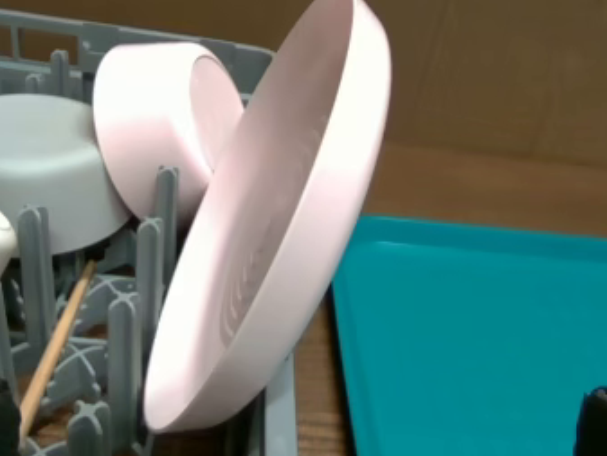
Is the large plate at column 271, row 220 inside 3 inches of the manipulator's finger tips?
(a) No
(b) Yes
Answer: a
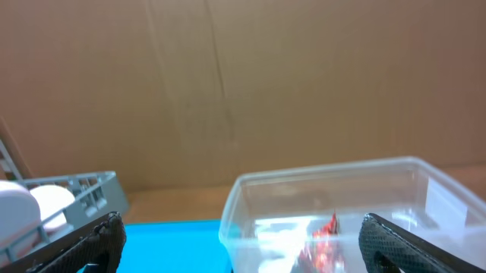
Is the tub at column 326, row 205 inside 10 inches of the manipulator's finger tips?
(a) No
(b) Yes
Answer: a
